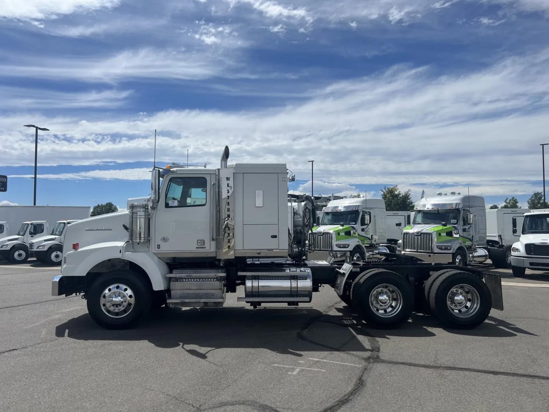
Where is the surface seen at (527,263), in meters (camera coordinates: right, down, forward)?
(9.35, 2.12, 15.96)

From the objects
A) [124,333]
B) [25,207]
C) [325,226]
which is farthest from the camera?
[25,207]

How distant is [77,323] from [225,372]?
13.8ft

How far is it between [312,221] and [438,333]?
3.13m

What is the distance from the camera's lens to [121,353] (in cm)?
630

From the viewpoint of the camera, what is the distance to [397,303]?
7.88 metres

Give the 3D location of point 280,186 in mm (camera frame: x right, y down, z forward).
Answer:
(107, -360, 7793)

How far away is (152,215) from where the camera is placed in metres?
7.83

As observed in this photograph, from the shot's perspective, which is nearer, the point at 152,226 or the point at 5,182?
the point at 152,226

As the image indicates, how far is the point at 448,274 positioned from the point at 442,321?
0.86 meters

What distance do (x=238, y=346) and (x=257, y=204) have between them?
2471mm

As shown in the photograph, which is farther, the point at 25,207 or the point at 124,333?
the point at 25,207

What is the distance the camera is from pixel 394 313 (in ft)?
25.7

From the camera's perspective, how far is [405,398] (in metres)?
4.71

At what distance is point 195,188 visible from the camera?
7875 mm

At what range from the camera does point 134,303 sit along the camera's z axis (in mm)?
7598

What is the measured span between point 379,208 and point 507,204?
44.9 metres

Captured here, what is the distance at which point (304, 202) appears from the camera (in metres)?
8.91

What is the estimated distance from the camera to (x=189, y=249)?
7.82 meters

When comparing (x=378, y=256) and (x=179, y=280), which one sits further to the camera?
(x=378, y=256)

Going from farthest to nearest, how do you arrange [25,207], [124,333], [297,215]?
[25,207] → [297,215] → [124,333]

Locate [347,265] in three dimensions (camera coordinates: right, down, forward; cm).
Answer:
(143, 116, 848)

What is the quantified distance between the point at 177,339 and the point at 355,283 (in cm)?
332
